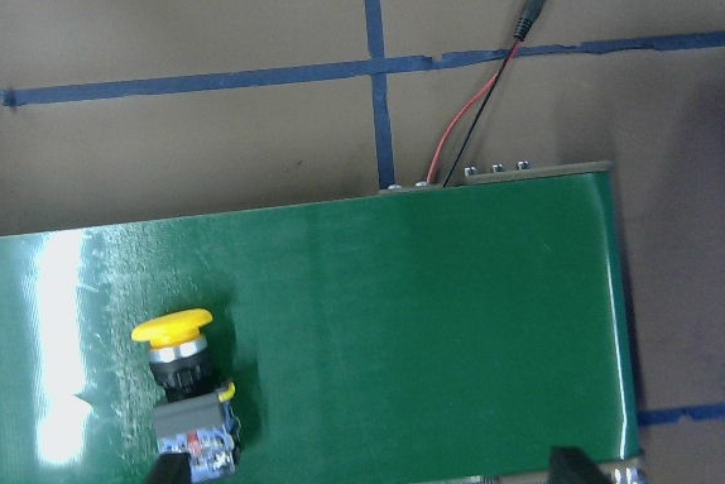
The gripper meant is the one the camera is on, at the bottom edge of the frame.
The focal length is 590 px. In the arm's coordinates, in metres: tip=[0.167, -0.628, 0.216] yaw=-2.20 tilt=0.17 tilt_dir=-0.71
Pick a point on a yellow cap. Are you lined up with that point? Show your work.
Yellow cap: pixel (171, 330)
Going straight down, the gripper lands at: (344, 380)
Error right in the image: about -0.086 m
Error up in the image: about 0.029 m
Image right, in the arm's axes = (cos(yaw), sin(yaw)) = (cos(-2.20), sin(-2.20)) = (-0.589, -0.808)
Image up, in the arm's axes = (-sin(yaw), cos(yaw)) = (0.808, -0.589)
Move = error right * image right + error up * image up = -0.086 * (-0.589, -0.808) + 0.029 * (0.808, -0.589) = (0.074, 0.052) m
Target = tip + move = (0.167, -0.628) + (0.074, 0.052) = (0.241, -0.576) m
Length of the move = sqrt(0.074^2 + 0.052^2) = 0.090 m
Lined up (within 0.02 m)? 0.090 >= 0.02, so no
